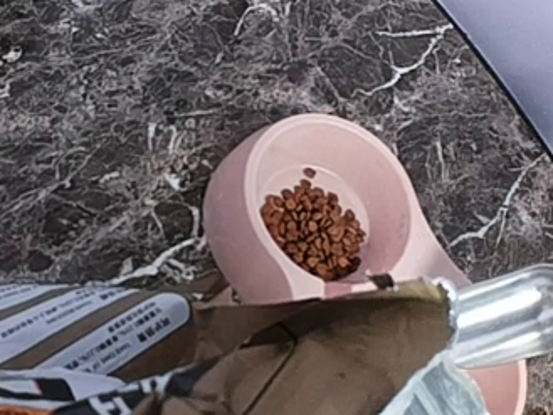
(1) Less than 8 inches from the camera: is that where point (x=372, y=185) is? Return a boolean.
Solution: false
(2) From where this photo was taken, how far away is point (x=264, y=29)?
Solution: 20.0 inches
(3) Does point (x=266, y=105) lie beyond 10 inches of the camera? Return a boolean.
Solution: true
